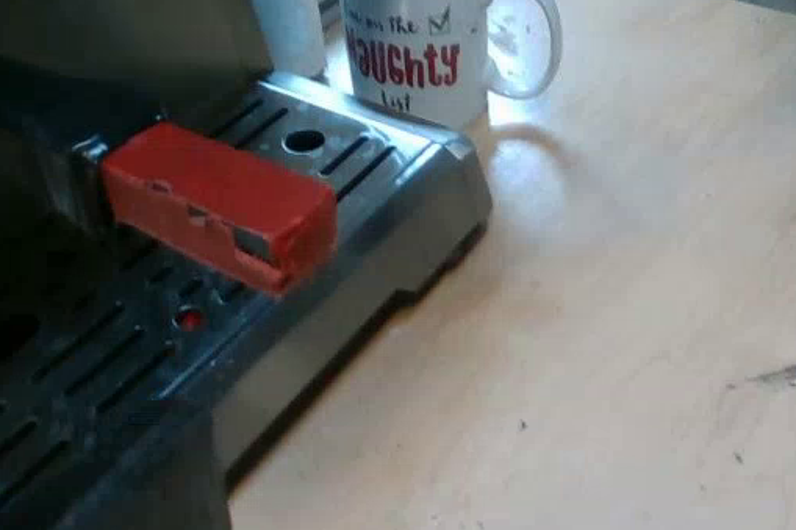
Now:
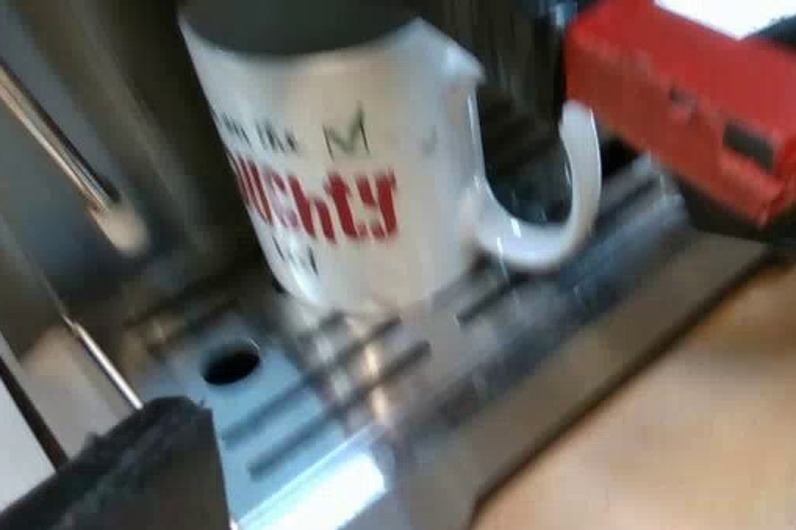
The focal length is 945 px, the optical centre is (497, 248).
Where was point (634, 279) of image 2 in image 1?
[268, 342]
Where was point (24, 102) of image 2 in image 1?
out of view
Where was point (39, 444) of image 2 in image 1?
out of view
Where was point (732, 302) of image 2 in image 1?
[372, 344]
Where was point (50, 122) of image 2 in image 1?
out of view
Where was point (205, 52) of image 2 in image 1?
out of view
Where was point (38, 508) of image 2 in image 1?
on the gripper
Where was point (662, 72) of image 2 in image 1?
[179, 194]
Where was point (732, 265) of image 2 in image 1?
[362, 312]
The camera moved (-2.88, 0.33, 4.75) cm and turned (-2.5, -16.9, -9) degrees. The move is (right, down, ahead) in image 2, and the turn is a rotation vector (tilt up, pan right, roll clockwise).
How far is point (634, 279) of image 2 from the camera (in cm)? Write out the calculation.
Same point in image 1: (268, 342)
Lens distortion: small
Without the rotation = (268, 342) rotated by (2.5, 16.9, 9) degrees = (542, 284)
Disparity in x = 542 - 634 = -92 px
Pixels from centre = 542 - 497 = 45 px
Depth = (focal length * move right - pixels from centre * move ahead) / disparity = (945 * (-2.88) - 45 * 4.75) / (-92) = (-2721.6 - 213.75) / (-92) = -2935.35 / (-92) = 31.9 cm
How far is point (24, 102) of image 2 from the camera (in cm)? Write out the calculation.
Same point in image 1: out of view, so can't triangulate
Depth by eye: about 27.7 cm
